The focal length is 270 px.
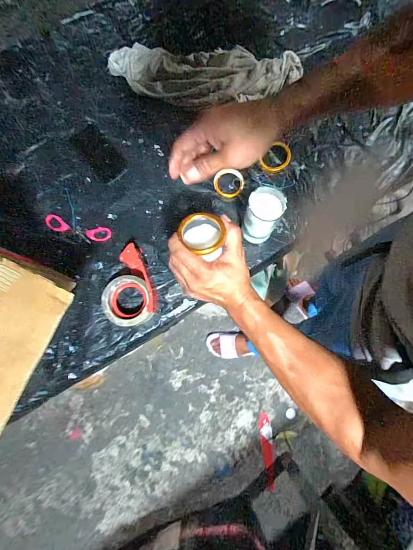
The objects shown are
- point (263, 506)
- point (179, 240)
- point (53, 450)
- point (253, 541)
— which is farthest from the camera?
point (53, 450)

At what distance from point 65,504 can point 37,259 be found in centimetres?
113.9

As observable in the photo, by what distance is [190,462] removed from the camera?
1.122 m

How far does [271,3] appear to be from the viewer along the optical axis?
700 mm

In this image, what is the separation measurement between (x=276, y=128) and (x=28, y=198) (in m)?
0.569

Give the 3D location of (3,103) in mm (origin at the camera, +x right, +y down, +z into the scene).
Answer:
(-493, -419, 660)

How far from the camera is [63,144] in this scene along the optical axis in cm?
64.9

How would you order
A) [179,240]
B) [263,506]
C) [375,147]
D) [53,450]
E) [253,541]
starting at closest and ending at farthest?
1. [179,240]
2. [375,147]
3. [253,541]
4. [263,506]
5. [53,450]

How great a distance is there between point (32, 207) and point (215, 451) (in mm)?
1131

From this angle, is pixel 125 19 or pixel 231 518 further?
pixel 231 518

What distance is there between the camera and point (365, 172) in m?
0.617

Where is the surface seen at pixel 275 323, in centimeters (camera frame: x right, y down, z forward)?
(9.6, 6.7, 37.6)

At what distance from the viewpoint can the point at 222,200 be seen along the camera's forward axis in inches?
24.02

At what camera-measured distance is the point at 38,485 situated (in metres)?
1.147

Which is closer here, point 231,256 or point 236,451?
point 231,256

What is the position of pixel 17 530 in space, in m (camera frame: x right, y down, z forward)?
(-0.776, 1.049, 1.113)

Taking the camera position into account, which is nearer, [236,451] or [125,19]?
[125,19]

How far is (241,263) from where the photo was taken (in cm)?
38.9

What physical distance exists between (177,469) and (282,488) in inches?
17.28

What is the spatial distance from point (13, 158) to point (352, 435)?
2.726 ft

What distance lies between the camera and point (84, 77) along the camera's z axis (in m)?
0.676

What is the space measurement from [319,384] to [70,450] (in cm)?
126.9

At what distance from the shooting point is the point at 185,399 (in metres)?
1.185
